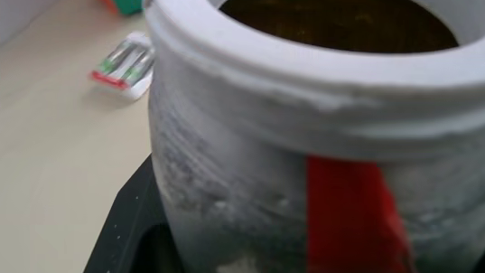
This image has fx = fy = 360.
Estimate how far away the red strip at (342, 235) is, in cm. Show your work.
Physical size ≈ 1.6 cm
Edges: (308, 234), (405, 238)
Apparent size = √((405 − 308)² + (238 − 234)²) = 97 px
Depth = focal length × physical size / apparent size = 360 × 1.6 / 97 = 5.9 cm
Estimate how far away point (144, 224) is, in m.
0.061
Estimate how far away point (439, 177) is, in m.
0.057
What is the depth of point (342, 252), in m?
0.056
